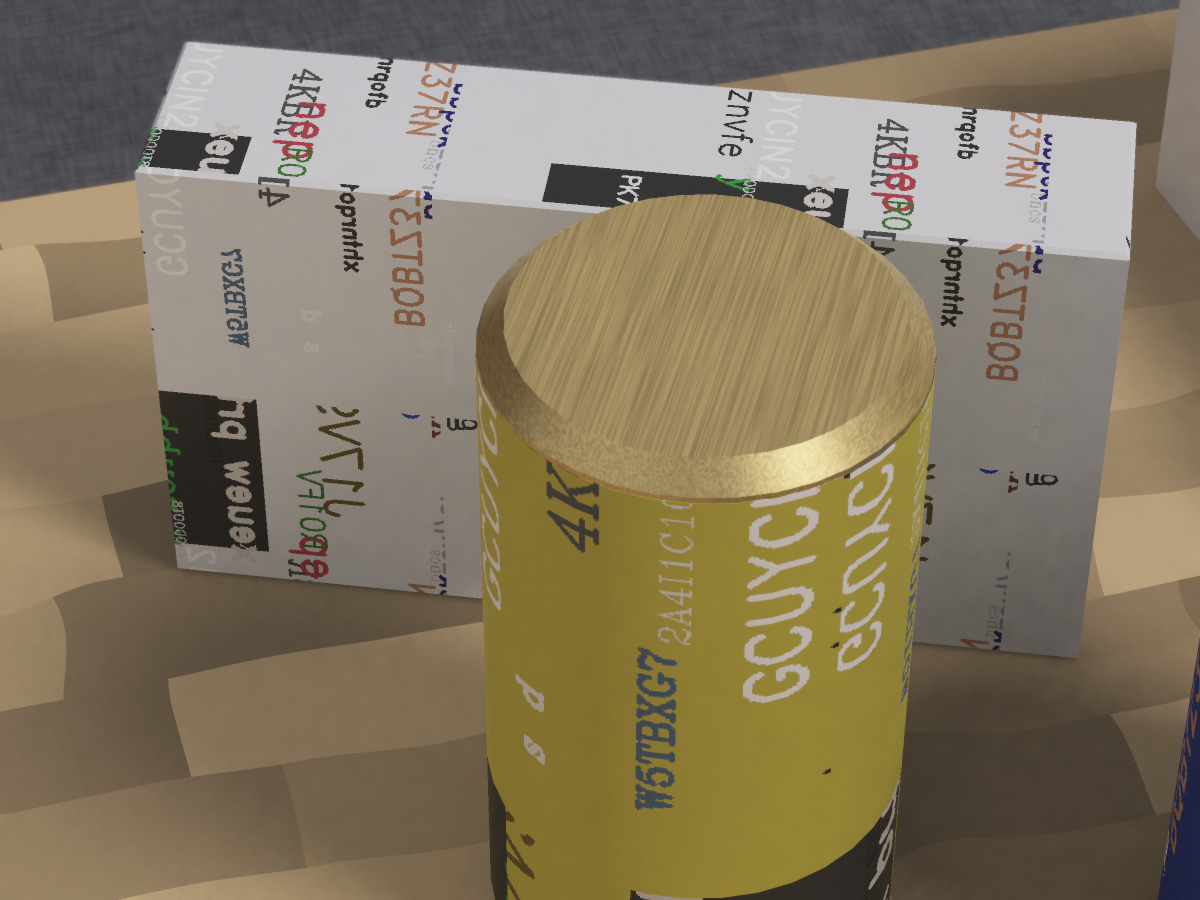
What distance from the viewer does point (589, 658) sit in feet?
1.70

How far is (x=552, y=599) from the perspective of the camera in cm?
51.5

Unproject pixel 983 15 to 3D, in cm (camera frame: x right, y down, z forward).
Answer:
(22.7, -25.7, 211.9)

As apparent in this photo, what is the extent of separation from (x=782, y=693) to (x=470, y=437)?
115 mm

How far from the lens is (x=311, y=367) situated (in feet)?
2.00

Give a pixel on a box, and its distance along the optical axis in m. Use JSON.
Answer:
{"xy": [447, 175], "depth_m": 0.585}

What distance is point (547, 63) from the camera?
208.3 cm

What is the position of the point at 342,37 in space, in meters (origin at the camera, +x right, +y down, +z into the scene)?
(-0.151, -0.242, 2.102)

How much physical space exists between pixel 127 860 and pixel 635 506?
0.15m

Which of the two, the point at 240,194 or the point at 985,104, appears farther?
the point at 985,104

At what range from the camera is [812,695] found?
0.52 m

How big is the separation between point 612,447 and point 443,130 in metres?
0.12

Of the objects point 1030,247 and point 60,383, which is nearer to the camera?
point 1030,247

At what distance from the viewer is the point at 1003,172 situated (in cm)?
58.6

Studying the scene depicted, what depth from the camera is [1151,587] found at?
2.118 ft

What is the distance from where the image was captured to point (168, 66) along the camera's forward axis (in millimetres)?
2080

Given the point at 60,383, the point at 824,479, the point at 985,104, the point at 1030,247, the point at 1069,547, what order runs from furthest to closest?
the point at 985,104
the point at 60,383
the point at 1069,547
the point at 1030,247
the point at 824,479
